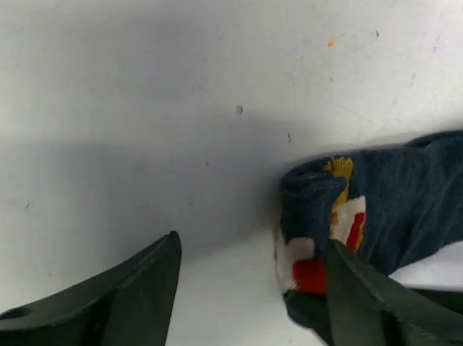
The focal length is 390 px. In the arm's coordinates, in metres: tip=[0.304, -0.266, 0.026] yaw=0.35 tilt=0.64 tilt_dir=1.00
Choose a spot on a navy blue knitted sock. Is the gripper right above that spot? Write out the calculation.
Navy blue knitted sock: pixel (400, 202)
Going straight down, the gripper lands at: (230, 222)
Gap right in the image ≈ 0.087 m
Gap up in the image ≈ -0.007 m, ignoring height (the point only appears above the landing spot because of the viewpoint)
Image right, in the arm's axes = (cos(yaw), sin(yaw)) = (cos(0.35), sin(0.35)) = (0.939, 0.343)
Image up, in the arm's axes = (-sin(yaw), cos(yaw)) = (-0.343, 0.939)
Move = gap right × image right + gap up × image up = 0.087 × (0.939, 0.343) + (-0.007) × (-0.343, 0.939) = (0.084, 0.023) m
New position = tip + move = (0.304, -0.266) + (0.084, 0.023) = (0.388, -0.243) m
Length of the move = √(0.084² + 0.023²) = 0.087 m
Lined up (within 0.02 m)? 0.087 ≥ 0.02, so no
